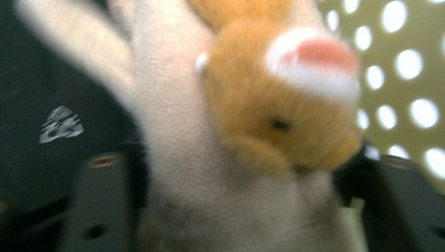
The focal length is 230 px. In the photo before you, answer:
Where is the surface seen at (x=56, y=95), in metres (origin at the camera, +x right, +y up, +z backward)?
(-0.070, 0.013, -0.096)

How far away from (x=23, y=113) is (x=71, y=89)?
0.022 meters

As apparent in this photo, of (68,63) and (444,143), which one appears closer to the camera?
(444,143)

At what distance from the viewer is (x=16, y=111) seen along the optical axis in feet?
0.312

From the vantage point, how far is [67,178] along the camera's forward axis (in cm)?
8.9

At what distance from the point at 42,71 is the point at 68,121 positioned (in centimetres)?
2.5

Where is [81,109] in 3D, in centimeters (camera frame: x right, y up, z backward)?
(-6.0, 0.7, -9.6)

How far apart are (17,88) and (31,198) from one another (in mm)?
48

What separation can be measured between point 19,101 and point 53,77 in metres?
0.017

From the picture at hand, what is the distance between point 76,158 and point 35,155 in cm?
1.7

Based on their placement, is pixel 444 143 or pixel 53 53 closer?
pixel 444 143

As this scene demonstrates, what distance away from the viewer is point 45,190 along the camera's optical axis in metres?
0.082

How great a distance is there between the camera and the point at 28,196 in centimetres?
8.0

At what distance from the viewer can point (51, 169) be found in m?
0.093

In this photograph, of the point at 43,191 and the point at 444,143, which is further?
the point at 43,191

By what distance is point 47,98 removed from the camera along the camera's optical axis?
0.095 m

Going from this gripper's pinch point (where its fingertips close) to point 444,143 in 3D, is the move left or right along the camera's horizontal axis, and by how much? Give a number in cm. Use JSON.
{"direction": "right", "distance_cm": 5.6}

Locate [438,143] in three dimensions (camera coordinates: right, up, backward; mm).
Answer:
(61, -5, -63)

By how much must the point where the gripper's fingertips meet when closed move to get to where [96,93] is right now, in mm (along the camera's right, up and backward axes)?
(-57, 9, 13)

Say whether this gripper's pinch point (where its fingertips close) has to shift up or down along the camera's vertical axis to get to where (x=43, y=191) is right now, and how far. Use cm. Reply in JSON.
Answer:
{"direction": "down", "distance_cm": 2.9}

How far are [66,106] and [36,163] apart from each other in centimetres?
2.6

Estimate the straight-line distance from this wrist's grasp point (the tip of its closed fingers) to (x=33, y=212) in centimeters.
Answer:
8.3

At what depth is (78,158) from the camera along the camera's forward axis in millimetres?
94

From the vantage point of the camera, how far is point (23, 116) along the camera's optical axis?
9.5 centimetres

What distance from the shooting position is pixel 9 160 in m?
0.093
